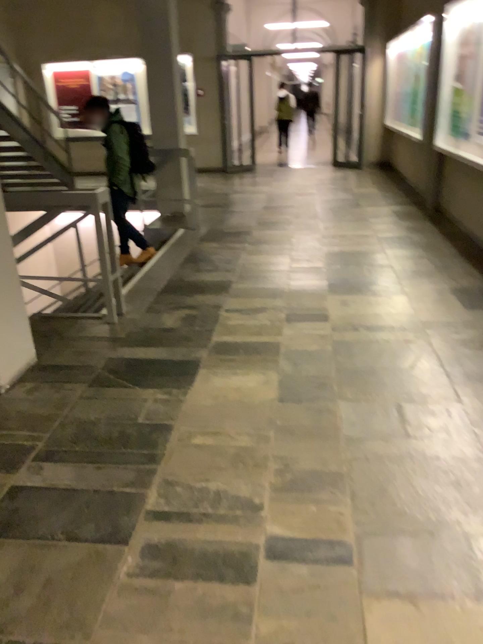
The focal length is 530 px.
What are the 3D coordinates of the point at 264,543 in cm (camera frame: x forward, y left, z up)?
(180, -8, -77)

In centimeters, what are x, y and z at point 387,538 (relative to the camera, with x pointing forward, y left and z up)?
(181, -50, -76)

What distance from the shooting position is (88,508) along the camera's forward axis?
2002 millimetres

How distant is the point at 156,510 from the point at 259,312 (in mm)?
2014

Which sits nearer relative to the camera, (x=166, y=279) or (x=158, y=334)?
(x=158, y=334)

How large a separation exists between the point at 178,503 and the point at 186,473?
0.17 metres

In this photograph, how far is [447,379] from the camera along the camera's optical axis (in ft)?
9.30

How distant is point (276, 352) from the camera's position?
3193 millimetres

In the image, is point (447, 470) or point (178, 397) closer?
point (447, 470)

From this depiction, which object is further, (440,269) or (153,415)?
(440,269)

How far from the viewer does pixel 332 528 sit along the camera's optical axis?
1852 mm

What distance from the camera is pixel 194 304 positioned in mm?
3959

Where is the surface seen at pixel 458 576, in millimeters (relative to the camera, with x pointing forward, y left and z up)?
(1657, -678, -814)

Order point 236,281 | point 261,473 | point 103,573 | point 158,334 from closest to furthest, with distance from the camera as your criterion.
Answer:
point 103,573, point 261,473, point 158,334, point 236,281

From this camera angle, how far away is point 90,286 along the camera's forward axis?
13.4ft

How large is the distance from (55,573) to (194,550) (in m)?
0.45

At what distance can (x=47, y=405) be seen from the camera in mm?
2691

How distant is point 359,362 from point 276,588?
5.25 feet

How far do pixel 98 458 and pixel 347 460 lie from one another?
1.05 m

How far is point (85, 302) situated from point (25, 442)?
167 centimetres

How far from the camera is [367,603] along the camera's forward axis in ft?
5.19

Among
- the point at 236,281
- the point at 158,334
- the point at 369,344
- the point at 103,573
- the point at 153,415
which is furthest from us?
the point at 236,281

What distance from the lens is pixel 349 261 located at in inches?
186
